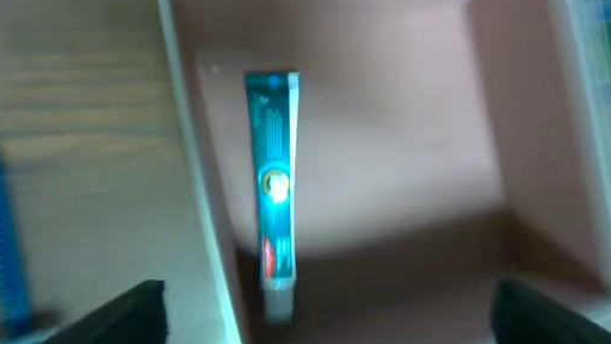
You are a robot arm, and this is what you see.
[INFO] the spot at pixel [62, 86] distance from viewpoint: 0.226 m
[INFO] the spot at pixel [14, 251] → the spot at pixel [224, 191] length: 0.120 m
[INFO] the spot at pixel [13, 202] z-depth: 0.223 m
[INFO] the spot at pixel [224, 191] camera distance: 0.240 m
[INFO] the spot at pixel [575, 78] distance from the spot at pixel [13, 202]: 0.311 m
